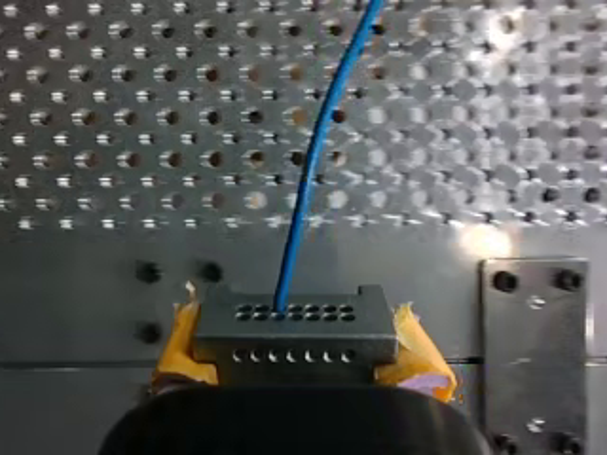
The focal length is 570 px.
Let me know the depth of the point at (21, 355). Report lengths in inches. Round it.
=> Looks like 11 inches.
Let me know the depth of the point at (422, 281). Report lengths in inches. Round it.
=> Looks like 11 inches.
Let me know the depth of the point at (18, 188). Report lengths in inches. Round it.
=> Looks like 11 inches.
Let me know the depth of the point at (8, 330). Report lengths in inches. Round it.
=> Looks like 11 inches.
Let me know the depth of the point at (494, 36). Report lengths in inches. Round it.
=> Looks like 11 inches.
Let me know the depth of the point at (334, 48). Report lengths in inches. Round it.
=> Looks like 11 inches.
